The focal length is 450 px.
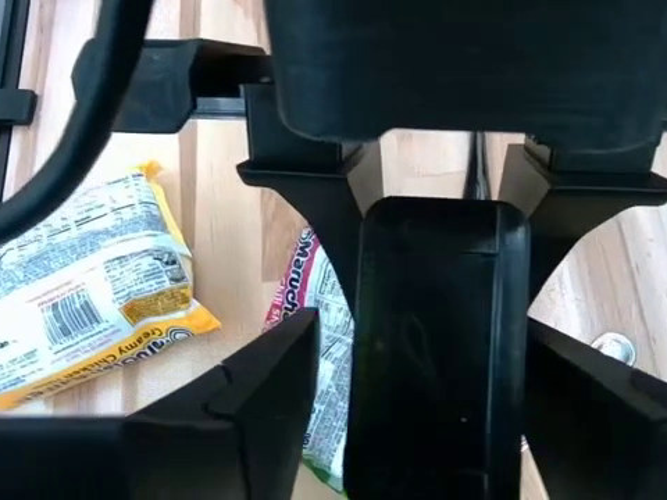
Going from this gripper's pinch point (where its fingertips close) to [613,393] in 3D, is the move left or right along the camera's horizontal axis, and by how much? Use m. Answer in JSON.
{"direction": "right", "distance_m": 0.021}

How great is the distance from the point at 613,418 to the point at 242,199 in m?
0.259

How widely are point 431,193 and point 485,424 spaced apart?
0.209 metres

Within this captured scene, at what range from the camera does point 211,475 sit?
5.2 cm

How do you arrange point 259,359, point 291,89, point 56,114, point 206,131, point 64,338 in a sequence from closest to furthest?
point 291,89 < point 259,359 < point 64,338 < point 206,131 < point 56,114

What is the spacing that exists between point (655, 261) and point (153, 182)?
0.296 meters

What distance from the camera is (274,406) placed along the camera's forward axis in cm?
7.3

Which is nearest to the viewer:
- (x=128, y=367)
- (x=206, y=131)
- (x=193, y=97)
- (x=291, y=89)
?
(x=291, y=89)

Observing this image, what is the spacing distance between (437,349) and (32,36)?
1.384ft

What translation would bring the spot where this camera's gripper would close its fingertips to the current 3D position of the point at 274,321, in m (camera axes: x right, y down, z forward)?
(-0.052, 0.020, 0.145)

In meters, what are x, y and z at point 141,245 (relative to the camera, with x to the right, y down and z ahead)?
(-0.104, -0.003, 0.255)

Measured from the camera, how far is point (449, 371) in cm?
7.7

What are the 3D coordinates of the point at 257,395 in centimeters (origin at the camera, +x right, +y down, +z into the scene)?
(-1.1, 2.1, 6.6)

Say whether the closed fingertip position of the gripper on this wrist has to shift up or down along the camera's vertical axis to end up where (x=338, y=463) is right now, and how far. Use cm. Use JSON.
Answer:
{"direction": "down", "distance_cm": 8.0}

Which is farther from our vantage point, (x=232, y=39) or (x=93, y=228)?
(x=232, y=39)

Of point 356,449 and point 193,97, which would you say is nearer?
point 356,449

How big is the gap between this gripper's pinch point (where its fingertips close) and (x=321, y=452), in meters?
0.131

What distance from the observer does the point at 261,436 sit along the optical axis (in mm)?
68

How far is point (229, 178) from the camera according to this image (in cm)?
29.9

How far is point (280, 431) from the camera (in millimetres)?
76

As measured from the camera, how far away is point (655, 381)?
0.065 meters

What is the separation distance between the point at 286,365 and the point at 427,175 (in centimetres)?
21.5

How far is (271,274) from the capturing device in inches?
10.89

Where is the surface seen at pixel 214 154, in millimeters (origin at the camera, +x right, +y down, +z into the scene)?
(-78, -63, 306)

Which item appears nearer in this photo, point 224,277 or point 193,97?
point 193,97

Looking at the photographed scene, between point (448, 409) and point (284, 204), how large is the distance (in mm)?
224

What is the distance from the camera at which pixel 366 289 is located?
84 millimetres
